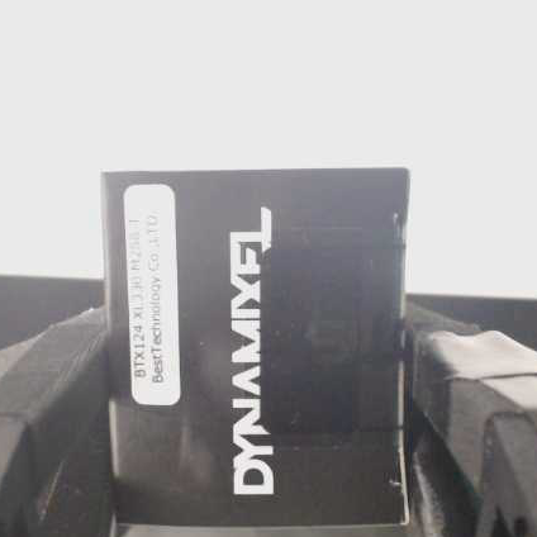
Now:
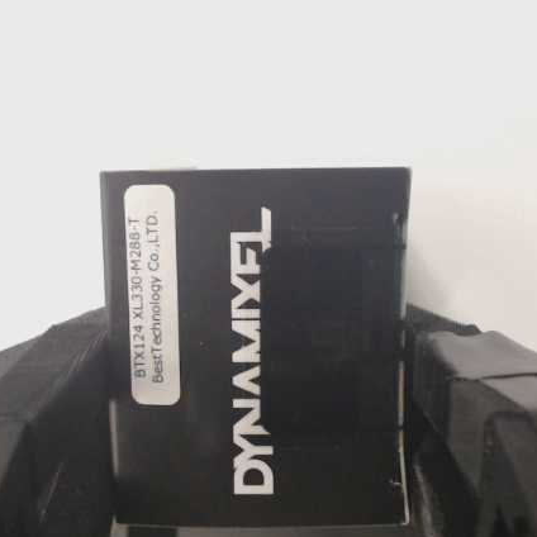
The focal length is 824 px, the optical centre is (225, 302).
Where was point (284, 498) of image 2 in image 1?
moved
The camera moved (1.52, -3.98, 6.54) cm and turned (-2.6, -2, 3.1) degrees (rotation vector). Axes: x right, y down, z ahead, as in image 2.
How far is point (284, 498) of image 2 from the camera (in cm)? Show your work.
Match in image 1: it moved, so can't triangulate
Depth ≈ 13.9 cm
